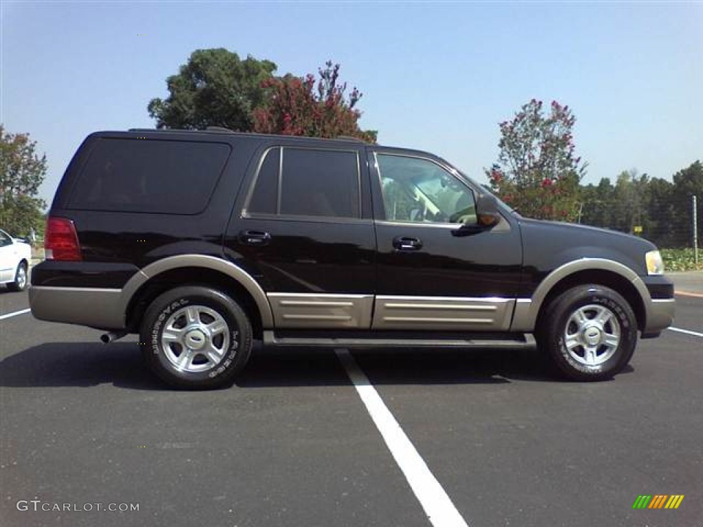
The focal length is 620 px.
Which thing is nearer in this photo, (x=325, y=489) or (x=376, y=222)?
(x=325, y=489)

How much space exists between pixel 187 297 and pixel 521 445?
278cm

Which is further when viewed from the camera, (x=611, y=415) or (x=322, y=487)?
(x=611, y=415)

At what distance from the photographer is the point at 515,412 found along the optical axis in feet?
15.3

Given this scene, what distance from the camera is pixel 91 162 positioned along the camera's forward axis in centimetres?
508

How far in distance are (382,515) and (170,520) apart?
40.2 inches

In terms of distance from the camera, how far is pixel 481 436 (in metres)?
4.15

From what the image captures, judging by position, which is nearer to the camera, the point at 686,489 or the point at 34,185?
the point at 686,489

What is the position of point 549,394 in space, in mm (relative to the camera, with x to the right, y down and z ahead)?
(1642, 1084, 5156)

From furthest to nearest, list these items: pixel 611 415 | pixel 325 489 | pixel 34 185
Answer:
pixel 34 185, pixel 611 415, pixel 325 489

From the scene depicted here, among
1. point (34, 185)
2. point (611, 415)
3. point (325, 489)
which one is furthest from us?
point (34, 185)

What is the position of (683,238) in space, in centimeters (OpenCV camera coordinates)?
(1190, -90, 2231)

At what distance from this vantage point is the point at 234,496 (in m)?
3.24

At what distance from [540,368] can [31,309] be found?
15.1 feet

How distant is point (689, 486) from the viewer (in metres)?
3.39

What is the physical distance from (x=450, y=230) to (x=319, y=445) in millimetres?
2209

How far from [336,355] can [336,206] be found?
1978mm

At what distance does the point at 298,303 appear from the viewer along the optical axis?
513 centimetres

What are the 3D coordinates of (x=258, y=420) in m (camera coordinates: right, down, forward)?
(-0.66, 1.11, 4.42)

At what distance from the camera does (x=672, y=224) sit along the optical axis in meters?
23.1

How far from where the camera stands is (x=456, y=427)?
4.31 m

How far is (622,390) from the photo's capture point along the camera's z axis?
17.4 feet

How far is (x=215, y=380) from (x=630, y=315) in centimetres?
360
